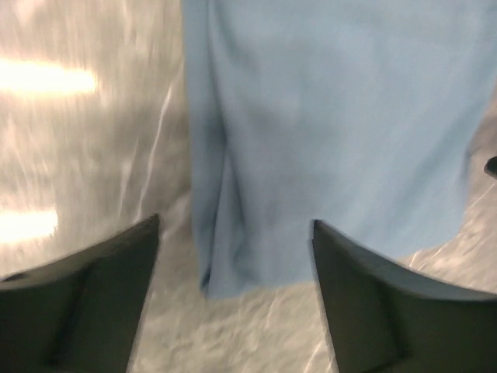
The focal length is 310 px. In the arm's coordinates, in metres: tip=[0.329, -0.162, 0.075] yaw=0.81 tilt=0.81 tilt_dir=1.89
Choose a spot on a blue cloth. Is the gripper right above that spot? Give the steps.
Blue cloth: pixel (337, 110)
Where the gripper would land: (198, 199)
Error right in the image: about 0.111 m
Error up in the image: about 0.062 m
Image right, in the arm's axes = (cos(yaw), sin(yaw)) = (cos(0.81), sin(0.81)) = (0.689, 0.724)
Image up, in the arm's axes = (-sin(yaw), cos(yaw)) = (-0.724, 0.689)
Move = error right * image right + error up * image up = 0.111 * (0.689, 0.724) + 0.062 * (-0.724, 0.689) = (0.032, 0.123) m
New position = tip + move = (0.329, -0.162) + (0.032, 0.123) = (0.361, -0.039) m
Distance to move = sqrt(0.032^2 + 0.123^2) = 0.127 m
Lined up (within 0.02 m)? 0.127 >= 0.02, so no
